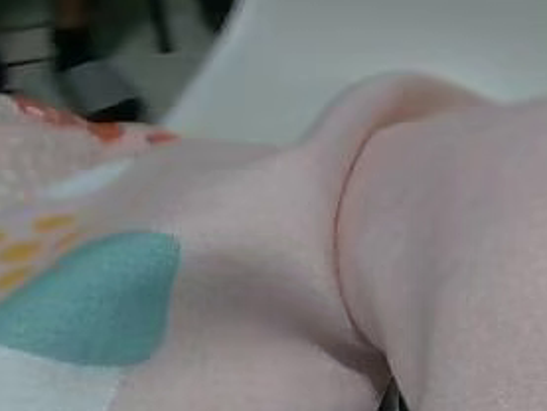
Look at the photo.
Tell me the distance from the camera to pixel x=312, y=374. Report lengths in millimetres. Digits only. Answer: 105
Find the depth of pixel x=220, y=390. Report lengths in millimetres. Digits only. Answer: 102
Looking at this photo, is pixel x=206, y=315 farther from the camera than pixel x=56, y=188? Answer: Nope
In this image, which is closer: pixel x=316, y=133 or pixel x=419, y=214? Answer: pixel x=419, y=214
How far away from the viewer does pixel x=212, y=277 sit (millimetres)? Digits only. Answer: 107
Distance from pixel x=312, y=374 to pixel x=419, y=214 (millimetres)? Digits only. Answer: 27
